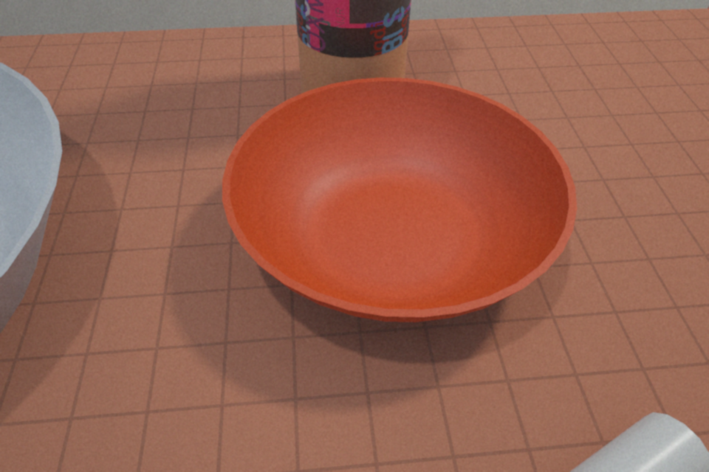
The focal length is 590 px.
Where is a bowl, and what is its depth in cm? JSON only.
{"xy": [399, 198], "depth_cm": 27.8}
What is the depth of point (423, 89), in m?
0.285
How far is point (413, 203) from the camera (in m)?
0.276
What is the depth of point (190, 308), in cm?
23.9
